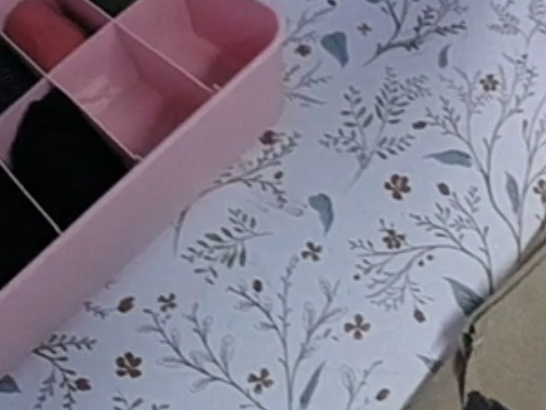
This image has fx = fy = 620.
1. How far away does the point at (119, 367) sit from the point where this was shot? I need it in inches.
14.1 inches
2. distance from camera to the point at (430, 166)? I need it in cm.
38.9 centimeters
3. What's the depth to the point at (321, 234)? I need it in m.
0.380 meters
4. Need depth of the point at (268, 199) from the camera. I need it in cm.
39.5 centimeters
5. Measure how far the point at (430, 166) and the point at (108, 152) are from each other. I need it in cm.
20.2 centimeters
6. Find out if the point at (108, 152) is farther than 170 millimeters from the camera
Yep
